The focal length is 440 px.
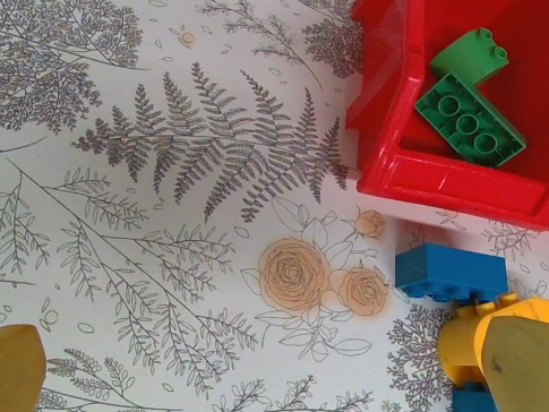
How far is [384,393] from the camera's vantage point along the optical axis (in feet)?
0.771

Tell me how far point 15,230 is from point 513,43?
1.089 feet

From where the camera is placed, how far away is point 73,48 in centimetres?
25.0

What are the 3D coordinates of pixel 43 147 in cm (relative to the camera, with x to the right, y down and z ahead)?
(-12.3, -3.1, 22.7)

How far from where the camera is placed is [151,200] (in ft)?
0.768

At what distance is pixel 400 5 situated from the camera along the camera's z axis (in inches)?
9.70

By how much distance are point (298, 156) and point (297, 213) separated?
0.036 m

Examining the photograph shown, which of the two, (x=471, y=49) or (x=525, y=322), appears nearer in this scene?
(x=525, y=322)

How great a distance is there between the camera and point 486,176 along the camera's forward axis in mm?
241

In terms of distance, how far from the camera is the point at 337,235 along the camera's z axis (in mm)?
257

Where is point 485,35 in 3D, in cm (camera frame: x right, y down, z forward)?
(14.3, -11.6, 29.8)

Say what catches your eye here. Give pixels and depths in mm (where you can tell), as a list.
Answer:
- orange ring [471, 331]
- blue lego [451, 274]: 232 mm

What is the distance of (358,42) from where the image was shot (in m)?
0.309

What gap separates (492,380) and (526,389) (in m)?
0.011

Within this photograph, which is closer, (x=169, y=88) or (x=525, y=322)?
(x=525, y=322)

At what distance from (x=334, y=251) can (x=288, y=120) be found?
0.280ft

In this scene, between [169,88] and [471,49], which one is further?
[471,49]

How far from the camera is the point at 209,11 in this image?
0.284 meters
